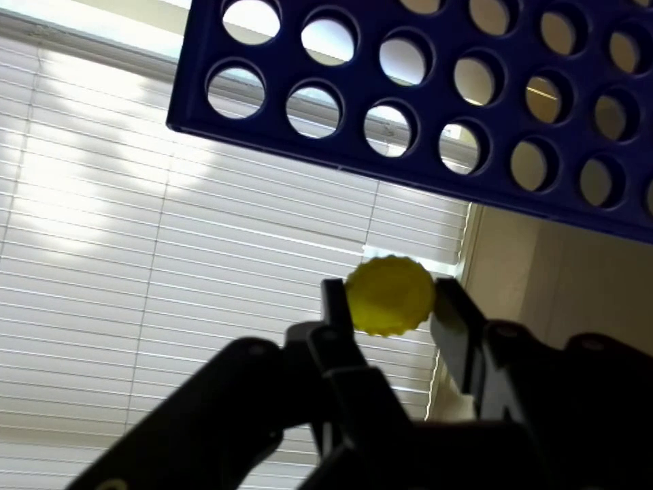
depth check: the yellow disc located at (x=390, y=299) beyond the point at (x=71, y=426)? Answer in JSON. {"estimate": false}
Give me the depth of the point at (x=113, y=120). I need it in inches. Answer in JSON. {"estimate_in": 28.1}
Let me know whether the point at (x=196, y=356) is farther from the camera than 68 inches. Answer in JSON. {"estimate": false}
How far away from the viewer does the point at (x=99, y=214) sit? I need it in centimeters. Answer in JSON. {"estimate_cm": 71.0}
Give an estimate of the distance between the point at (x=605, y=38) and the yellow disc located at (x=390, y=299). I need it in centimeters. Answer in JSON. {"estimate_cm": 17.7}
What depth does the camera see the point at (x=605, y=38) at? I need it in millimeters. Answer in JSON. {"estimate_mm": 240}
